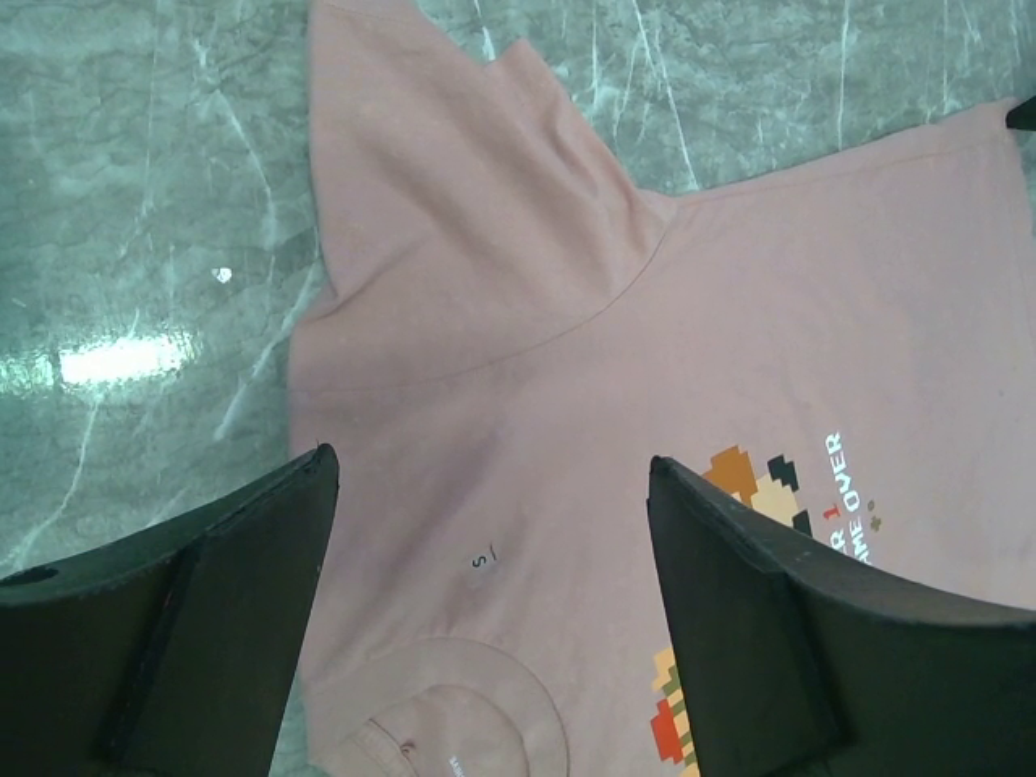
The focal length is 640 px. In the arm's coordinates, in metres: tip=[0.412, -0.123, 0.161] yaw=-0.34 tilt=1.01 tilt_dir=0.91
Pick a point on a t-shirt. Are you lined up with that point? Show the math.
T-shirt: at (534, 324)
Spot straight below the gripper: (356, 447)
Offset right in the image ~ 0.085 m
Offset up in the image ~ 0.060 m
Image right, in the arm's axes = (cos(yaw), sin(yaw)) = (cos(-0.34), sin(-0.34)) = (0.943, -0.333)
Image up, in the arm's axes = (-sin(yaw), cos(yaw)) = (0.333, 0.943)
Move = offset right * image right + offset up * image up = 0.085 * (0.943, -0.333) + 0.060 * (0.333, 0.943) = (0.100, 0.028) m
New position = tip + move = (0.412, -0.123) + (0.100, 0.028) = (0.512, -0.095) m
Distance to move = sqrt(0.100**2 + 0.028**2) = 0.104 m
Lined up (within 0.02 m)? 0.104 >= 0.02, so no
